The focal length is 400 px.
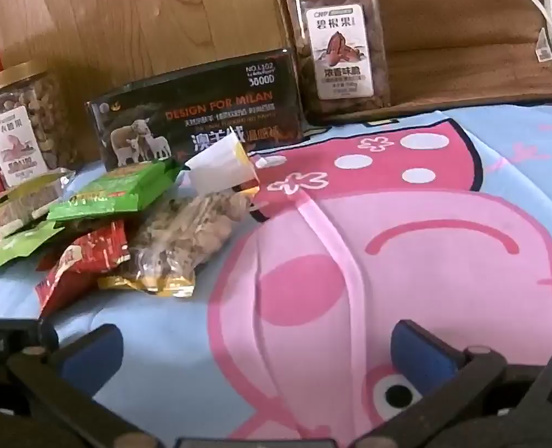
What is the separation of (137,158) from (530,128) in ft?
1.18

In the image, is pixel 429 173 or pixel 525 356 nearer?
pixel 525 356

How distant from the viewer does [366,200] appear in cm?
23.9

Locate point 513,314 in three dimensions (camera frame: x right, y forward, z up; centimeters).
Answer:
(9.5, 14.0, -3.5)

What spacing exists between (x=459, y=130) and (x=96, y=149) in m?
0.43

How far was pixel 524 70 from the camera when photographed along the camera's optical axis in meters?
0.44

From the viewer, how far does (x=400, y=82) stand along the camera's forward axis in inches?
17.57

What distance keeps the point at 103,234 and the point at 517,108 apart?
37.8 cm

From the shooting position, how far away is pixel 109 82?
49.6cm

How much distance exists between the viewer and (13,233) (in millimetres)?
250

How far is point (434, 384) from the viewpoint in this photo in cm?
9.8

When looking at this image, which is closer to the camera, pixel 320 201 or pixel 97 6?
pixel 320 201

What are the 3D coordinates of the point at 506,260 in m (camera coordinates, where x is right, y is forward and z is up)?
(0.106, 0.167, -0.017)

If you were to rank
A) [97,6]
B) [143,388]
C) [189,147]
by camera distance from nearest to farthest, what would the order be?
[143,388]
[189,147]
[97,6]

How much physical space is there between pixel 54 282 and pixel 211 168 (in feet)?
0.43

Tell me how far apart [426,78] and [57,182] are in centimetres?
41.7

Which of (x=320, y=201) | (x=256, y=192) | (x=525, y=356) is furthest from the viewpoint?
(x=256, y=192)

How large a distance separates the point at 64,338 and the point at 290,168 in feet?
0.65

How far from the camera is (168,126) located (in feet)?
1.18

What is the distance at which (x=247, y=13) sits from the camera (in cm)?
46.0

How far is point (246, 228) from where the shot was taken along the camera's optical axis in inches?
9.29

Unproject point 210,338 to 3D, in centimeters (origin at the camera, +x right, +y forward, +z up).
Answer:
(-2.7, 16.5, -4.8)

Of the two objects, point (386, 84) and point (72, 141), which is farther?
point (72, 141)
